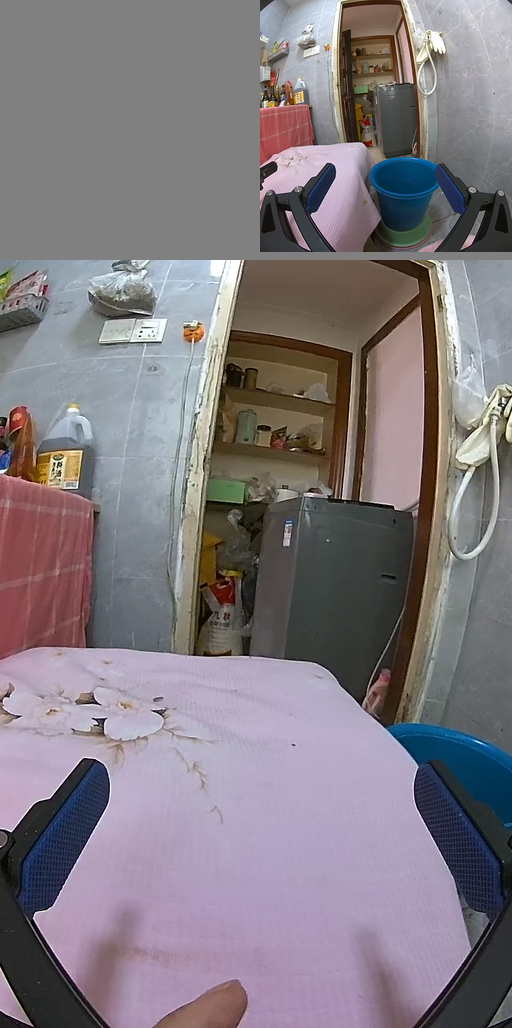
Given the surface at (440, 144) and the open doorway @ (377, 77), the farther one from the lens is the open doorway @ (377, 77).
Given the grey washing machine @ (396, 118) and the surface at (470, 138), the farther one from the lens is the grey washing machine @ (396, 118).
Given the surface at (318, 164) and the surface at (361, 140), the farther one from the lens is the surface at (361, 140).
